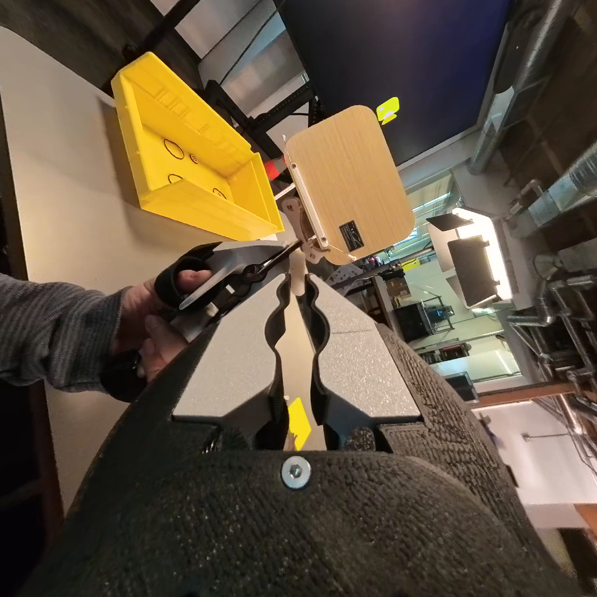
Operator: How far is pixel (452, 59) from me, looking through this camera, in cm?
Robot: Estimated at 138.5 cm.
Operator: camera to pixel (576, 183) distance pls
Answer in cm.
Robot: I'd estimate 245.4 cm.
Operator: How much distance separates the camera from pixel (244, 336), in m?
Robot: Estimated at 0.090 m.
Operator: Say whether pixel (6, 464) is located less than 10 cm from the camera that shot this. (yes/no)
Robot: No
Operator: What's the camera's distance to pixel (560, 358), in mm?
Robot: I'd estimate 4158 mm.
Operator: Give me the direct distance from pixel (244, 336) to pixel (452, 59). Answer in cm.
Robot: Somewhere around 205.3 cm.
